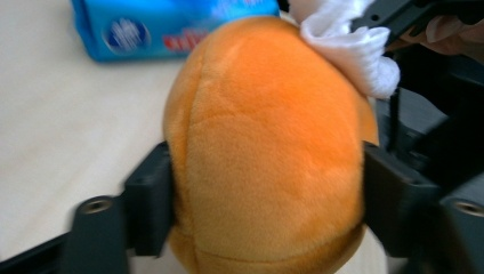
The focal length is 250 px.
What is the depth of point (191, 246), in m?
0.08
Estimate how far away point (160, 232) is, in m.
0.07
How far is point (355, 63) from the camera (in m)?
0.09
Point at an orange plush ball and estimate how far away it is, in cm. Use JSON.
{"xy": [268, 150], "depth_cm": 7.0}
